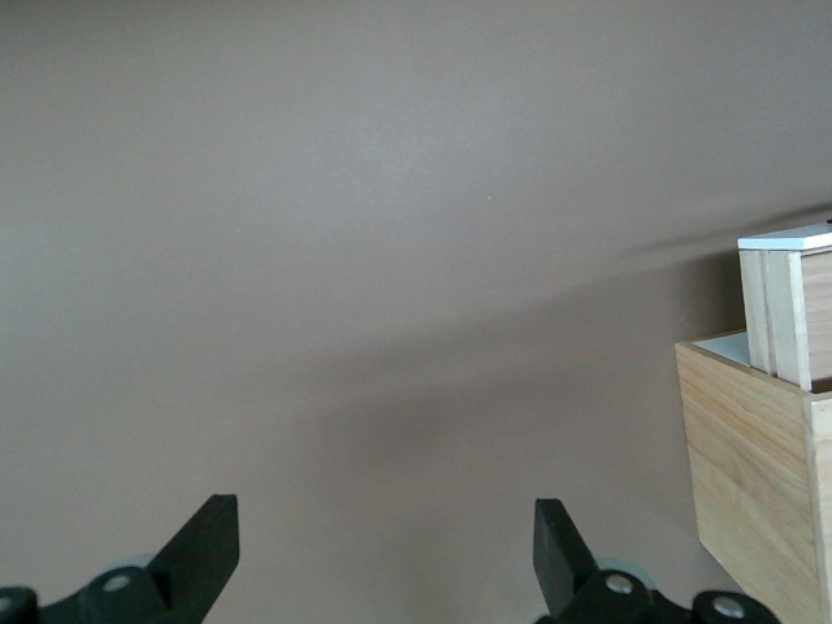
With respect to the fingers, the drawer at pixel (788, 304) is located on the right.
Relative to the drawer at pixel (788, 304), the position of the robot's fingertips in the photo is lower.
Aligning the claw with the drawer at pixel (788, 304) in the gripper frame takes 30.5cm right and 5.2cm up.
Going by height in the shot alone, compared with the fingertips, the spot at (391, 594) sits lower.
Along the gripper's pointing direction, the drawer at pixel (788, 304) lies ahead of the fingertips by 24.2cm.
